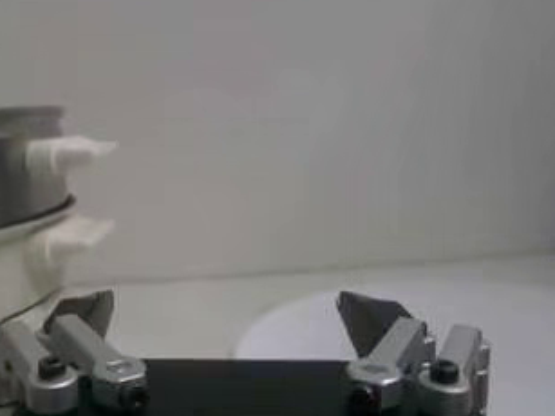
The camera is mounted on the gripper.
Prompt: Figure out whether the spot at pixel (156, 96) or the spot at pixel (89, 152) is nearer the camera. Tell me briefly.
Response: Going with the spot at pixel (89, 152).

Prompt: I want to know how far the spot at pixel (483, 268) is from the spot at pixel (89, 152). Tell me briefly.
Response: Approximately 0.525 metres.

Prompt: Q: distance between the spot at pixel (214, 37) and the spot at pixel (194, 254)? Tell me briefly.
Response: ~0.269 metres

Prompt: From this vantage point, how far off is the spot at pixel (71, 44)? Tell me briefly.
Response: 0.684 metres or so.

Prompt: Can you tell if the spot at pixel (194, 254) is more than 2 metres away from the camera?
Response: No.

